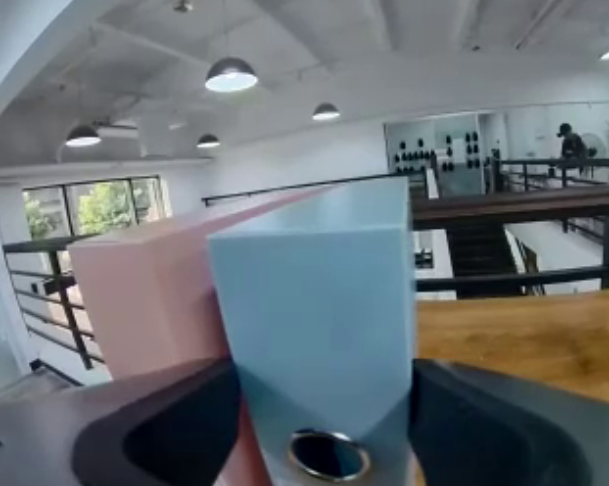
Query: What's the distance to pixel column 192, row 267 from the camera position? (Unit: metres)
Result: Approximately 0.116 metres.
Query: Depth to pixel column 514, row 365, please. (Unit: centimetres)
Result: Estimated at 39.7 centimetres.
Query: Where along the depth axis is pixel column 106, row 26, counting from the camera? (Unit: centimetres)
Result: I'd say 262.2 centimetres.
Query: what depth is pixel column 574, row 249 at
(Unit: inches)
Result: Roughly 98.9 inches from the viewpoint.
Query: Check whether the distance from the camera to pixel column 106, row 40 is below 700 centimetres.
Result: Yes.
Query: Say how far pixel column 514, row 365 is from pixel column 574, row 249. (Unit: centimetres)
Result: 336.1 centimetres or so.
